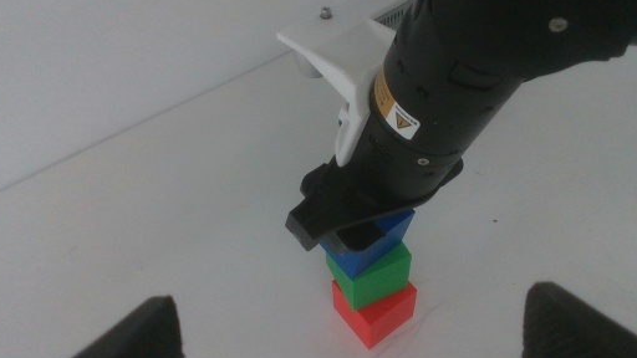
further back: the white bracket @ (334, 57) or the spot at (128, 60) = The spot at (128, 60)
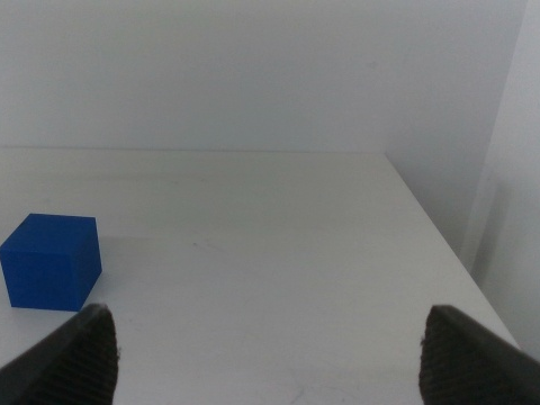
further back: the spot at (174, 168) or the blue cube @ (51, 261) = The spot at (174, 168)
